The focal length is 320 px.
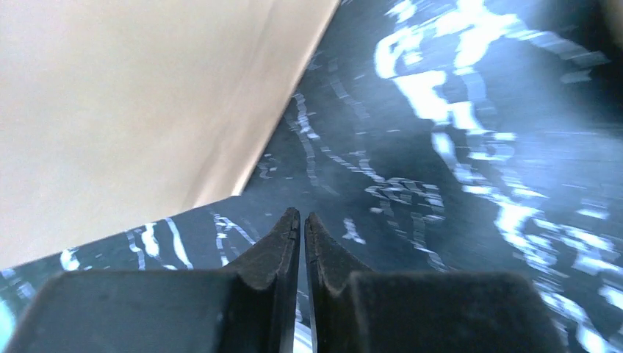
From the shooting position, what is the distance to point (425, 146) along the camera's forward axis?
0.535ft

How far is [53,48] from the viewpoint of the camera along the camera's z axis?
0.07 meters

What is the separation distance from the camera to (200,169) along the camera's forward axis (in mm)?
155

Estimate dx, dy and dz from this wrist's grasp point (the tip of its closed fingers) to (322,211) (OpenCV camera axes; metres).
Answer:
(0.013, 0.001, 0.041)

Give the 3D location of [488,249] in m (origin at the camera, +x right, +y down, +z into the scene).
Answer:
(0.094, 0.036, 0.162)

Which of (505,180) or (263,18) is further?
(505,180)

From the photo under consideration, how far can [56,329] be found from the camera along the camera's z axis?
0.098 ft

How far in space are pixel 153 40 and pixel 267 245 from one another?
2.68 inches

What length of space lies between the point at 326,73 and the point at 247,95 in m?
0.05

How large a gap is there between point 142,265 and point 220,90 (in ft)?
0.63

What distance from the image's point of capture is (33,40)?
6.6cm

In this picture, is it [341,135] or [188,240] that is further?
[188,240]

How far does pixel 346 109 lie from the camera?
0.568ft

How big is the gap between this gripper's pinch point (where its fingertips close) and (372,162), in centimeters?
5.4

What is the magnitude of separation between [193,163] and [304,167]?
66 millimetres

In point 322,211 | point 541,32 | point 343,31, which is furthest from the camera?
point 322,211

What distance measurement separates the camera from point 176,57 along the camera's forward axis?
9.9 cm

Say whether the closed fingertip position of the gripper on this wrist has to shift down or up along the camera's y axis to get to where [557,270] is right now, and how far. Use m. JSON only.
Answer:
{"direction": "down", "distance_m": 0.027}

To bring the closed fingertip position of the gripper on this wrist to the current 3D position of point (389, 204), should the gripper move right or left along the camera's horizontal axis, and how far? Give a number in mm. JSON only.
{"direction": "right", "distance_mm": 48}

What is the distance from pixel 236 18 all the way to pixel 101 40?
47mm

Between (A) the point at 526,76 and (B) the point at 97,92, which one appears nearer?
(B) the point at 97,92

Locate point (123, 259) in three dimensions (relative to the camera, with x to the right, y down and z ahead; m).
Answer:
(-0.151, 0.066, 0.260)

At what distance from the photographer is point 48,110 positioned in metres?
0.08

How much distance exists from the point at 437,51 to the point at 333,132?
0.07 m

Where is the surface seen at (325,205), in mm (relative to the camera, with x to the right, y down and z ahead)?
(12, 15, 189)

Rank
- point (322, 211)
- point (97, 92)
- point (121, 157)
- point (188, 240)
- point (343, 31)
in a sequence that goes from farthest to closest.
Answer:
point (188, 240), point (322, 211), point (343, 31), point (121, 157), point (97, 92)

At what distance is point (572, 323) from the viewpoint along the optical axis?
155 mm
